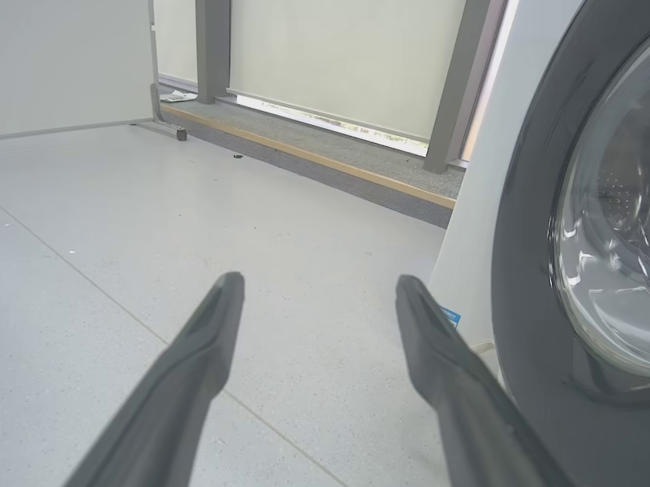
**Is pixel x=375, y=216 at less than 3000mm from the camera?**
Yes.

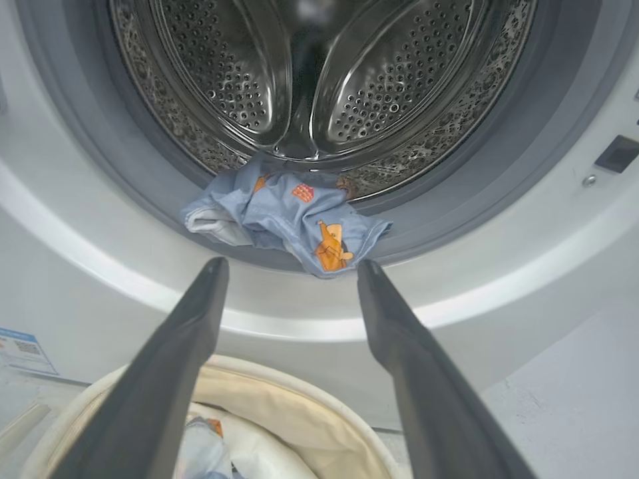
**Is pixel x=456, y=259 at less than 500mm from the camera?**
Yes.

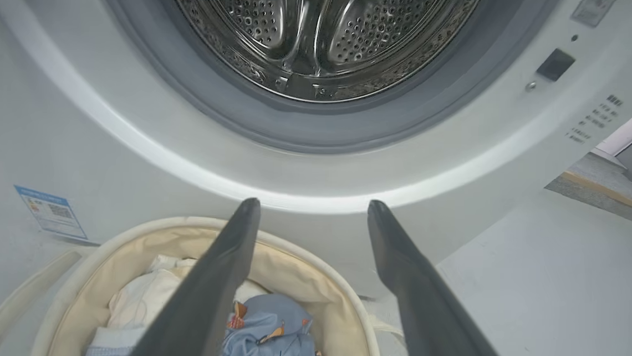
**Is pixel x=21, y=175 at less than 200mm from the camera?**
No.

